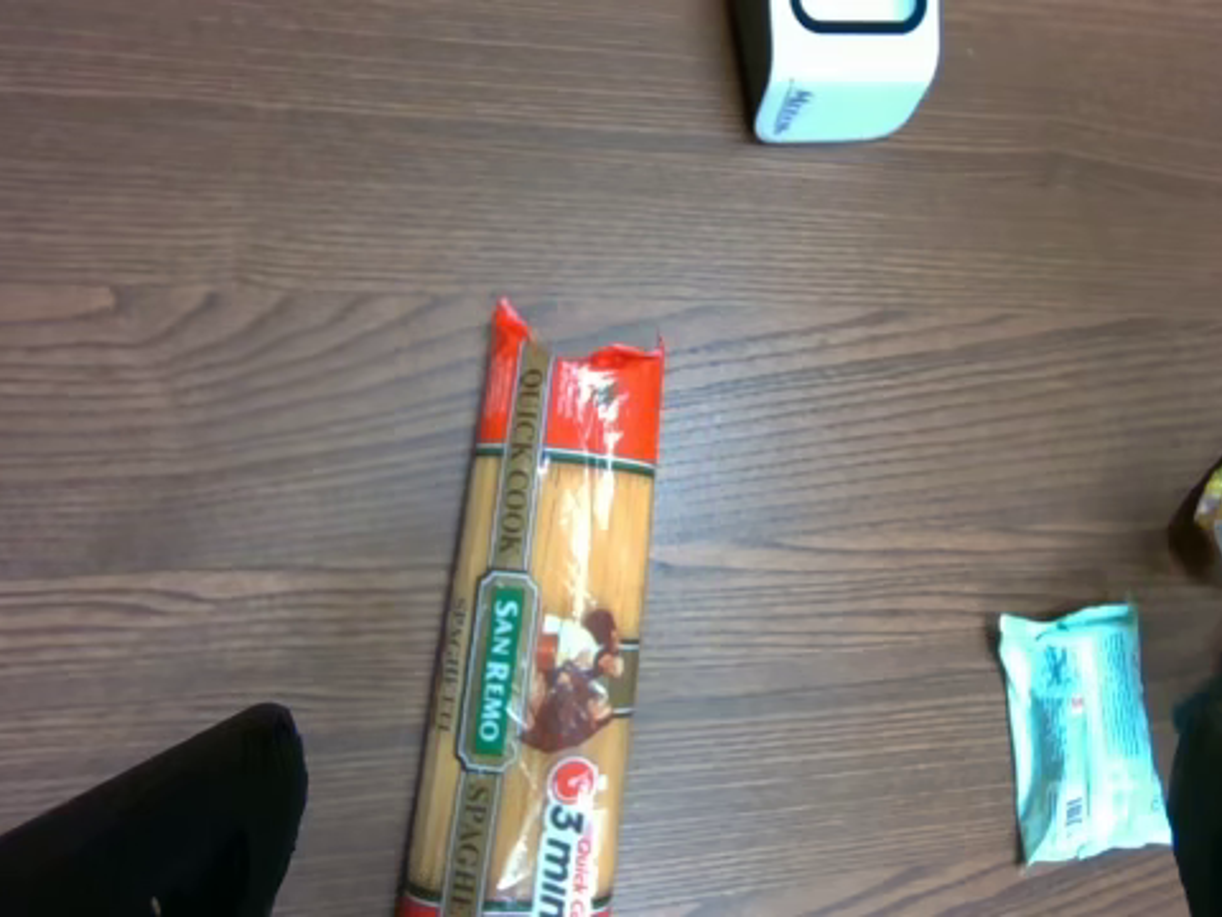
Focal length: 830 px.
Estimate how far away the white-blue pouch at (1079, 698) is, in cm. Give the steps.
True span: about 12.2 cm
Edge pixels: (1070, 615), (1097, 853)
Span in pixels = sqrt((1097 - 1070)^2 + (853 - 615)^2) = 240 px
Distance from the camera = focal length * true span / span in pixels = 830 * 12.2 / 240 = 42.2 cm
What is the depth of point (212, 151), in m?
0.371
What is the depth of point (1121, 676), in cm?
44.2
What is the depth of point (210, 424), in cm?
35.4
